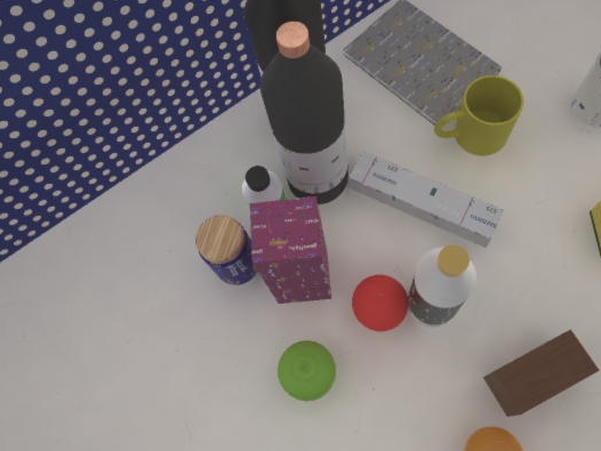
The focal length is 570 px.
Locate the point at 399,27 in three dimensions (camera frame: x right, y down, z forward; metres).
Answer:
(0.153, -0.307, 0.877)

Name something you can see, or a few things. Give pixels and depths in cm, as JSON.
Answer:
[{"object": "box", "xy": [290, 249], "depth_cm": 58.1}, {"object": "jar", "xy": [226, 249], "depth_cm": 67.3}, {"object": "bottle", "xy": [306, 115], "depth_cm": 58.4}, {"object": "book", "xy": [419, 61], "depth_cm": 85.2}]

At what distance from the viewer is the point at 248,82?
107.8 cm

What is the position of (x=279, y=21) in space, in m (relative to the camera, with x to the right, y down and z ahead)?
(-0.023, -0.220, 0.609)

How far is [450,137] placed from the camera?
2.614 ft

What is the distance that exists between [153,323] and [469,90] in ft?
1.723

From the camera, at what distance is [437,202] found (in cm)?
74.7

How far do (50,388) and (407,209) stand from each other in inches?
20.83

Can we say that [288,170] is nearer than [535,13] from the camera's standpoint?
Yes

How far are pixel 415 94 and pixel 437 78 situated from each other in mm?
42

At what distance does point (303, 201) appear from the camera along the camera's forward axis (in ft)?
1.962

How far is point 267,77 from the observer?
0.582 metres

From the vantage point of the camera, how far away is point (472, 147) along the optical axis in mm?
790

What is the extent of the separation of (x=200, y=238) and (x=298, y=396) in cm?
22.0

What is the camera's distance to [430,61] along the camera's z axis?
0.850 metres

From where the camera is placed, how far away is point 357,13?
1.118 metres
